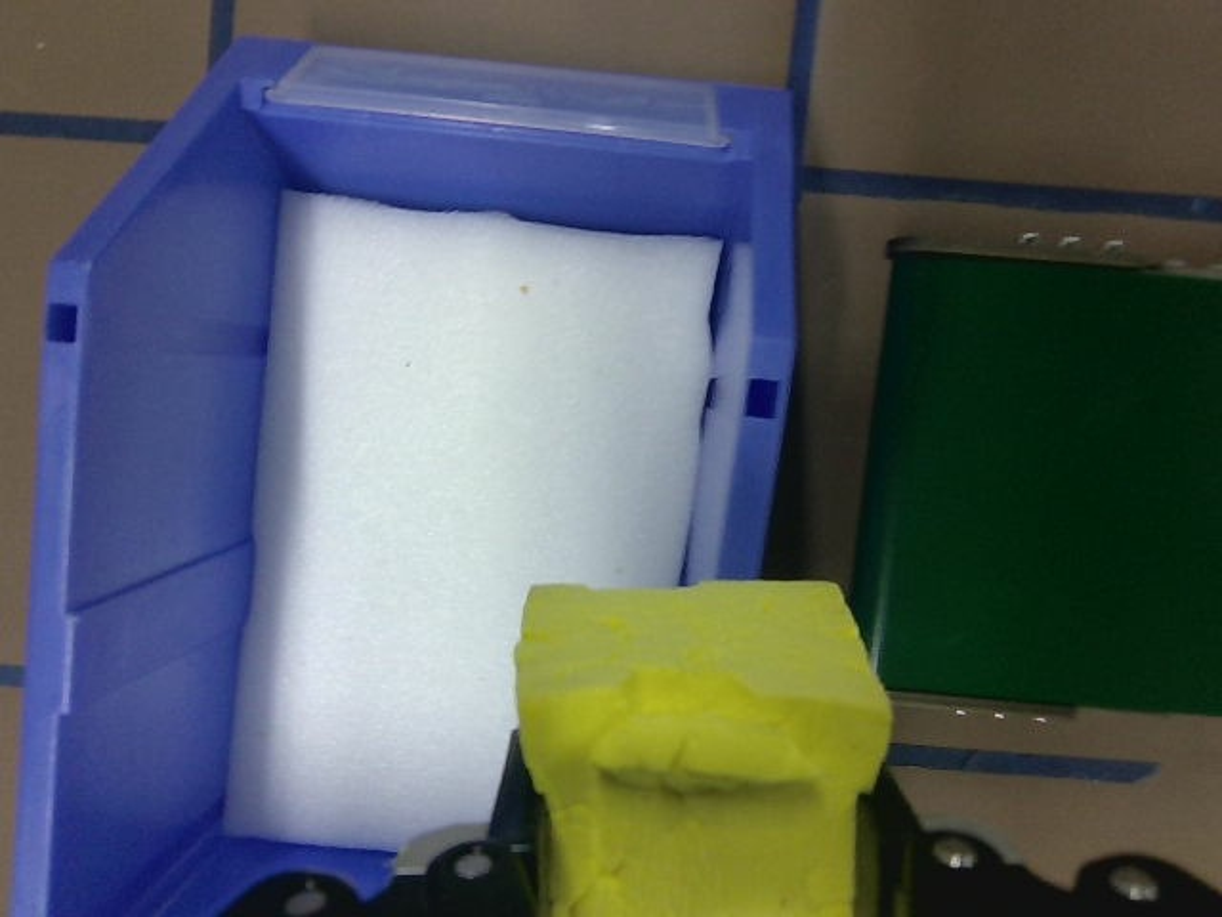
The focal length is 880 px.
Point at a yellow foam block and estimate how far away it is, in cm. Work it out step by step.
Location: (707, 725)
Opposite edges: (524, 749), (884, 749)
Span in pixels = 884 - 524 = 360 px
Actual span ≈ 5.2 cm
Distance = focal length · actual span / span in pixels = 880 · 5.2 / 360 = 12.7 cm
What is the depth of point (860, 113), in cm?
34.7
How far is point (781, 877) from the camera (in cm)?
12.6
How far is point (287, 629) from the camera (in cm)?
35.7
